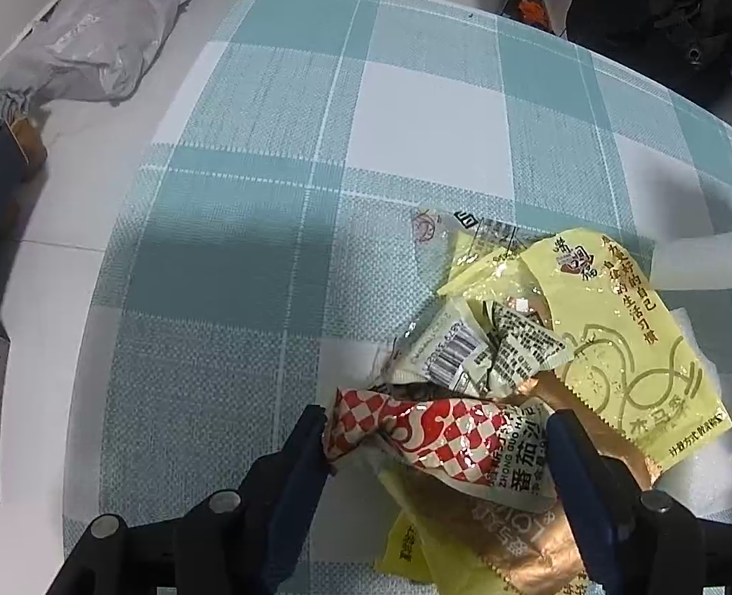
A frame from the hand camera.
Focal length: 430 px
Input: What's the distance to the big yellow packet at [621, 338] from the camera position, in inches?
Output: around 5.3 inches
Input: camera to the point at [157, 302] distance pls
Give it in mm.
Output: around 135 millimeters
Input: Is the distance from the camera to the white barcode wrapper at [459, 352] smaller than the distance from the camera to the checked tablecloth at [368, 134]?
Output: yes
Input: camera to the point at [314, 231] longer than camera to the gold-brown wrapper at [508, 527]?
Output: yes
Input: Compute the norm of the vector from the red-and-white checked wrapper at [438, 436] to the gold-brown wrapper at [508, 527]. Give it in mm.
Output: around 37 millimeters
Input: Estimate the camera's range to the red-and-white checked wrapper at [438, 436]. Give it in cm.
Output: around 10.3 centimeters
